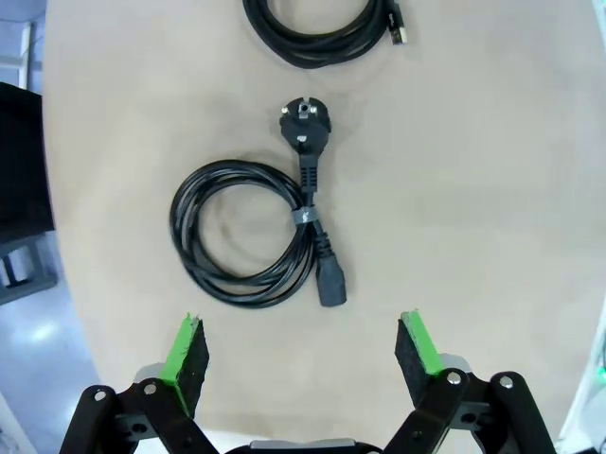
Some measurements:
| depth at the surface at (x=471, y=287) | 27 cm. |
| depth gap the surface at (x=16, y=342) vs the black connector @ (x=331, y=287) | 141 cm. |
| camera range to the surface at (x=223, y=120) | 27 cm. |
| the surface at (x=557, y=374) depth estimate | 28 cm. |
